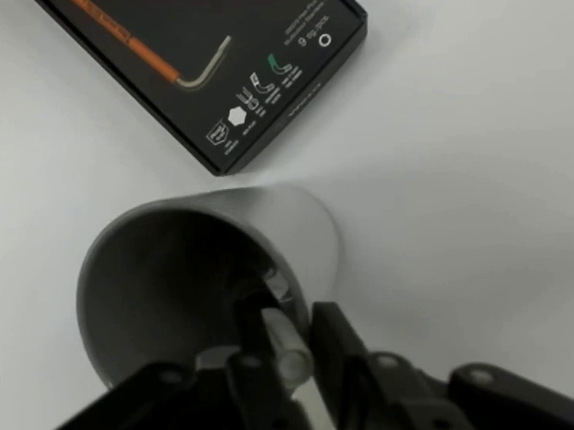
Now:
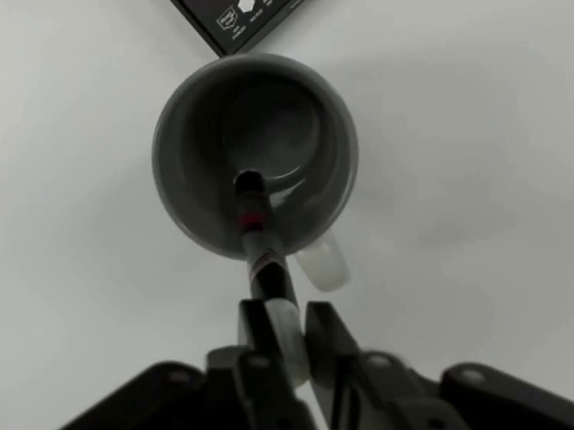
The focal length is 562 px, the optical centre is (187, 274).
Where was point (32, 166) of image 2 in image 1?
[22, 297]
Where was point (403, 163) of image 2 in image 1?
[437, 278]
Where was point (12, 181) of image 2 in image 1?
[2, 313]
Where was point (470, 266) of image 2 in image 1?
hidden
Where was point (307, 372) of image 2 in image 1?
on the gripper
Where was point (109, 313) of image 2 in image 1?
out of view
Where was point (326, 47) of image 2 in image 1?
[333, 155]
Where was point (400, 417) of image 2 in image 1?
on the gripper
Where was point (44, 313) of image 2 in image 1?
out of view
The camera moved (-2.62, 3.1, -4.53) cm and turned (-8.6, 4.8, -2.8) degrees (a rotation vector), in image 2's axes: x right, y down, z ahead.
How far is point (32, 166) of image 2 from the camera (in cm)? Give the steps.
In image 1: (22, 297)
Lens distortion: small
With the camera's turn undone = (22, 297) rotated by (8.6, -4.8, 2.8) degrees = (-31, 202)
Parallax in x = -31 − 32 = -63 px
Pixels from centre = -31 − 187 = -218 px
Depth = (focal length × move right − pixels from centre × move ahead) ÷ parallax = (562 × (-2.62) − (-218) × (-4.53)) ÷ (-63) = (-1472.44 − 987.54) ÷ (-63) = -2459.98 ÷ (-63) = 39.0 cm
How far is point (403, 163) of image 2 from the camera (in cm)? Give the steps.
In image 1: (437, 278)
Lens distortion: small
With the camera's turn undone = (437, 278) rotated by (8.6, -4.8, 2.8) degrees = (386, 205)
Parallax in y = 205 − 163 = 42 px
Pixels from centre = 205 − 274 = -69 px
Depth = (focal length × move down − pixels from centre × move ahead) ÷ parallax = (562 × 3.1 − (-69) × (-4.53)) ÷ 42 = (1742.2 − 312.57) ÷ 42 = 1429.63 ÷ 42 = 34.0 cm
